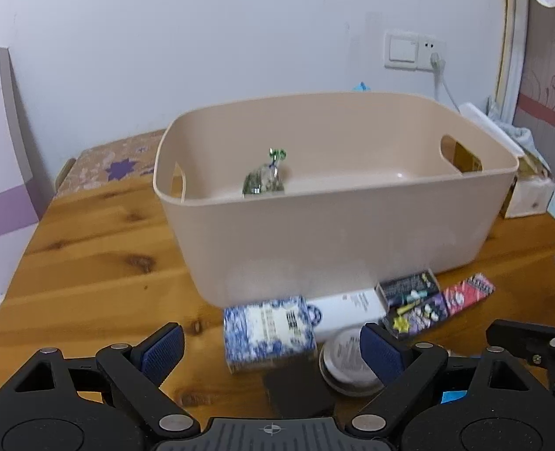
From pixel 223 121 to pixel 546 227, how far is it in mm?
435

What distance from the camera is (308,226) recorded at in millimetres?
200

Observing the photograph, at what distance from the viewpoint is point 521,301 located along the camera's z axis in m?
0.248

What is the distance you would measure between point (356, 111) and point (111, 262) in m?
0.328

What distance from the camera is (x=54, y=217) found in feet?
1.338

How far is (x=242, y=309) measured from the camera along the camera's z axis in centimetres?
24.1

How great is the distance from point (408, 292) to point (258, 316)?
0.120 meters

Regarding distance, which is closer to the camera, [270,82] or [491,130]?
[491,130]

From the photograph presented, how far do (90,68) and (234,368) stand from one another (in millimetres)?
613

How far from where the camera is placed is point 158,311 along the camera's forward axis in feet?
0.884

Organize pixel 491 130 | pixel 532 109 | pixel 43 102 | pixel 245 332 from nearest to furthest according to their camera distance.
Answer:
pixel 245 332 < pixel 491 130 < pixel 43 102 < pixel 532 109

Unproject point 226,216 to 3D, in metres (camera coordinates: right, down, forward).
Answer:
(-0.030, -0.005, 0.188)

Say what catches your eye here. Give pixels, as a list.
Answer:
- crinkly clear packet (264, 177)

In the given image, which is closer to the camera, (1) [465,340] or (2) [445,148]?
(1) [465,340]

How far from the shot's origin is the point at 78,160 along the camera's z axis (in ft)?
1.853

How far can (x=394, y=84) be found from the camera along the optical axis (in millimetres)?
682

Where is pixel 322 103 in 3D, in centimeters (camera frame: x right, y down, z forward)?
(5.2, -14.0, 35.7)

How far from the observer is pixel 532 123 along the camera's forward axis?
25.82 inches
